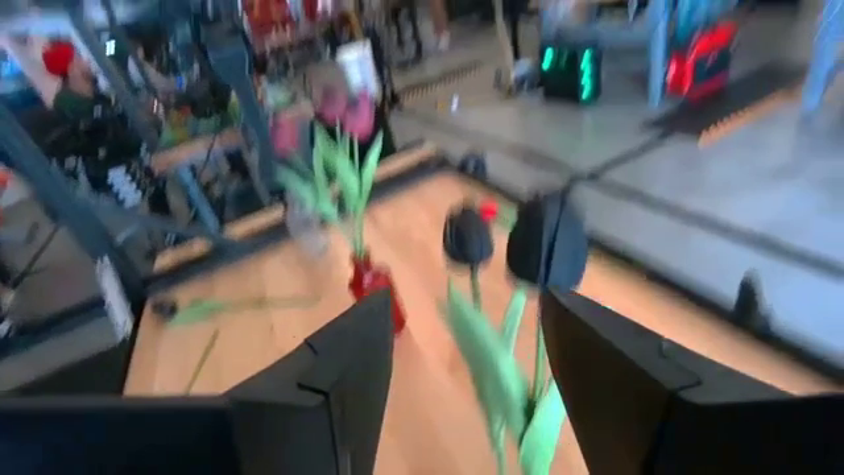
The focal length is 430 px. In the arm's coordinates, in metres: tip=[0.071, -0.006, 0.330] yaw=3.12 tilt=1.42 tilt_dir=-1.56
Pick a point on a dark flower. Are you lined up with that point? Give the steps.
Dark flower: at (468, 238)
Going straight down, the gripper lands: below the image
Offset right in the image ≈ 0.005 m
Offset up in the image ≈ 0.156 m
Image right, in the arm's axes = (cos(yaw), sin(yaw)) = (cos(3.12), sin(3.12)) = (-1.000, 0.022)
Image up, in the arm's axes = (-sin(yaw), cos(yaw)) = (-0.022, -1.000)
Move = offset right * image right + offset up * image up = 0.005 * (-1.000, 0.022) + 0.156 * (-0.022, -1.000) = (-0.008, -0.156) m
Goal = tip + move = (0.071, -0.006) + (-0.008, -0.156) = (0.063, -0.162) m
Distance to move = sqrt((-0.008)^2 + (-0.156)^2) = 0.156 m
Lined up (within 0.02 m)? 0.156 >= 0.02, so no
